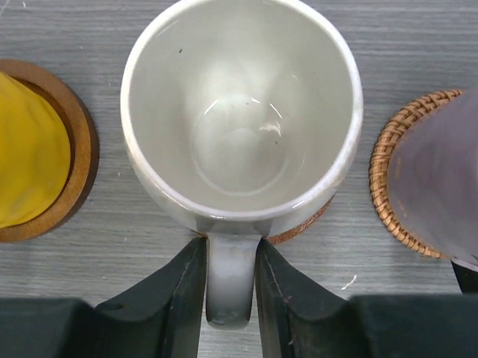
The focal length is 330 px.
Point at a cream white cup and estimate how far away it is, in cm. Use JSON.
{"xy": [241, 90], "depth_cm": 14.4}
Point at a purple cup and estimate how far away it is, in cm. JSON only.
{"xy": [447, 180], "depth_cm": 12.3}
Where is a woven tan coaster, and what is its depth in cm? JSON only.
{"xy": [411, 113], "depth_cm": 19.2}
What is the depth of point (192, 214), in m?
0.107
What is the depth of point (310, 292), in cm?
8.5
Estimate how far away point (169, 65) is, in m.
0.119
